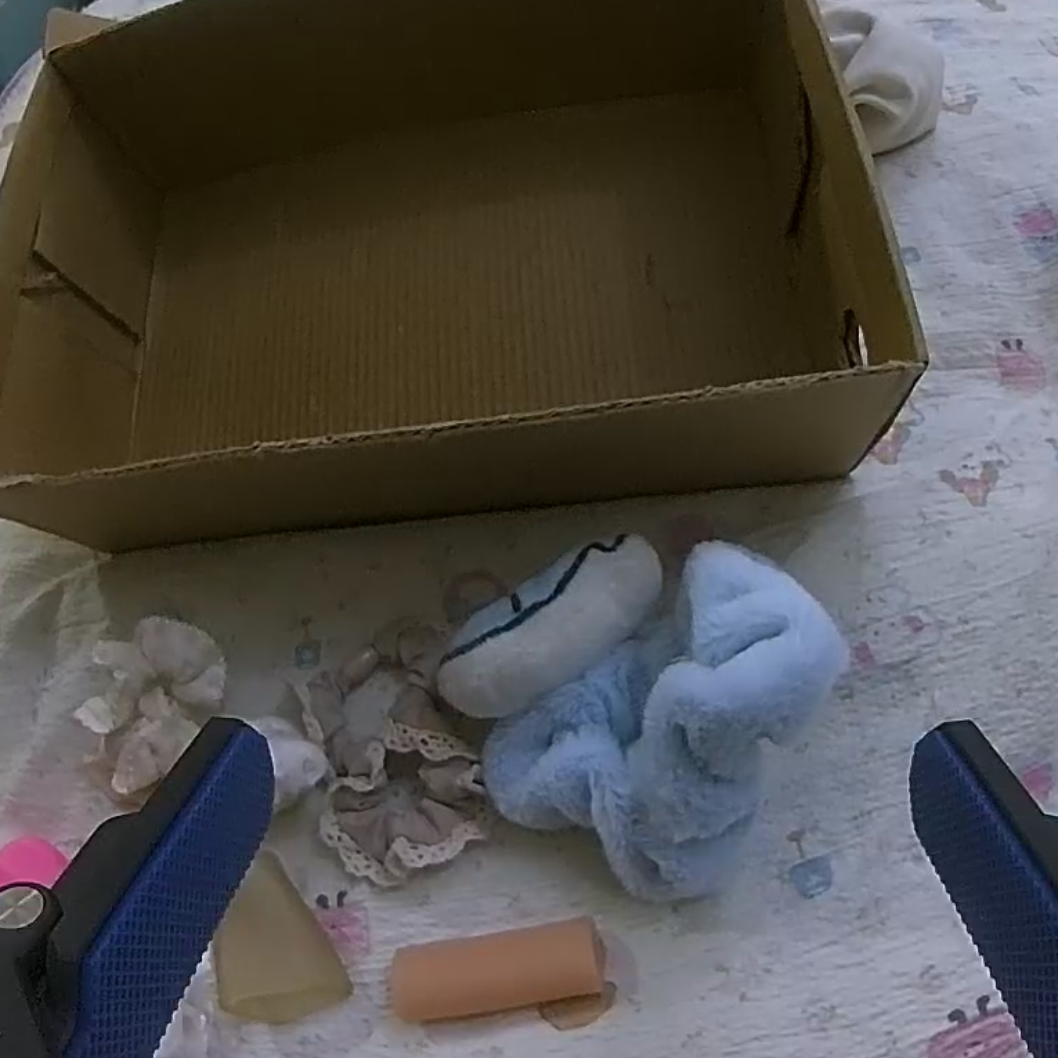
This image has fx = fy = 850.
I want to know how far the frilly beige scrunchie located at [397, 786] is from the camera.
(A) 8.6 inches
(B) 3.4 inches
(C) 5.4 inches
A

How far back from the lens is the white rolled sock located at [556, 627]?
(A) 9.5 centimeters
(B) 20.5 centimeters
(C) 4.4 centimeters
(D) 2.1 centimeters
B

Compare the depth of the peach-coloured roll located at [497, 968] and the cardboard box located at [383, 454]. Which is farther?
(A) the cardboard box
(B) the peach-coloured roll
A

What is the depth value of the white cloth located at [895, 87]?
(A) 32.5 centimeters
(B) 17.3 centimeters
A

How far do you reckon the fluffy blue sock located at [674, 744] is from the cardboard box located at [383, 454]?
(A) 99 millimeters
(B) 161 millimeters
A

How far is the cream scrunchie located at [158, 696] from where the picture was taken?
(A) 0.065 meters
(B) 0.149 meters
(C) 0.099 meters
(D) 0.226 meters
D

